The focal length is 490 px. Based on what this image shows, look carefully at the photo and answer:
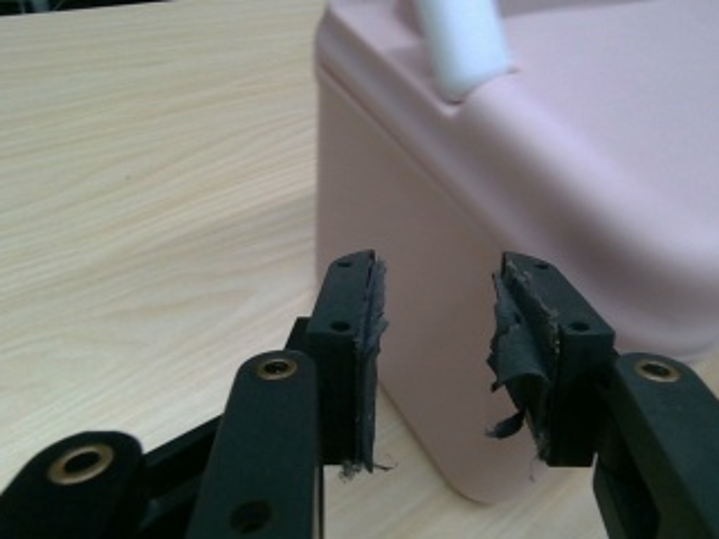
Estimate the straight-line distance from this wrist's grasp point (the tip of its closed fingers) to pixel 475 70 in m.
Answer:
0.06

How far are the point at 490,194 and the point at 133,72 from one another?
0.37m

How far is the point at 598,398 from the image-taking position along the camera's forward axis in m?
0.07

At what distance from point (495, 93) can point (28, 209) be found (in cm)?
27.4

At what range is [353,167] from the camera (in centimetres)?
17.2

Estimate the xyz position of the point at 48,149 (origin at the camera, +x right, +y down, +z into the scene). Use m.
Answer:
(-0.194, -0.075, 0.320)

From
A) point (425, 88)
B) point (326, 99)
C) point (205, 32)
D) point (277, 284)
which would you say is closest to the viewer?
point (425, 88)

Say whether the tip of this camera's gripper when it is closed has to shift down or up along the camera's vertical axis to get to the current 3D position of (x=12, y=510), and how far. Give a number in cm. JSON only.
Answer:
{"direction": "down", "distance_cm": 1.8}

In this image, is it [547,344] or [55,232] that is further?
[55,232]

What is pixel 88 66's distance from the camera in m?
0.39

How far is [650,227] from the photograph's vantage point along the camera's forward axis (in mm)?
96

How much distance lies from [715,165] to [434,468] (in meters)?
0.16

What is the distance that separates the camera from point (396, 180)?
15.0cm

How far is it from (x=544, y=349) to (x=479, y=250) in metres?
0.05

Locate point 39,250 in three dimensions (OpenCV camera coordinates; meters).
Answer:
(-0.166, -0.010, 0.266)

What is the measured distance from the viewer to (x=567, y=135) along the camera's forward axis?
10.8cm

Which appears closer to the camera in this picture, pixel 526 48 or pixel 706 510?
pixel 706 510

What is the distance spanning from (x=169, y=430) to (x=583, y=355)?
18.5cm

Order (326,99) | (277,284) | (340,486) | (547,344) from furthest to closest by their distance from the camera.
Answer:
(277,284)
(340,486)
(326,99)
(547,344)

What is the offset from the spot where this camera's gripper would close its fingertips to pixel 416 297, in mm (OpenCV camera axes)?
(2, 2, 58)

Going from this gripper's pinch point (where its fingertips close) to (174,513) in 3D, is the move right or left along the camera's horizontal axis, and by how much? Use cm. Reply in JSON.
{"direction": "left", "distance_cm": 4.2}

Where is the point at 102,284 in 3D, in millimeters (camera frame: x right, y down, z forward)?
(-129, 7, 255)

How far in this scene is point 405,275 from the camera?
0.559ft

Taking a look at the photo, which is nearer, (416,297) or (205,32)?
(416,297)

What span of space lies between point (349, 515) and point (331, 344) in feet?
0.47

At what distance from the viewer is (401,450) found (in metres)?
0.21

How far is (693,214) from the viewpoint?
0.315ft
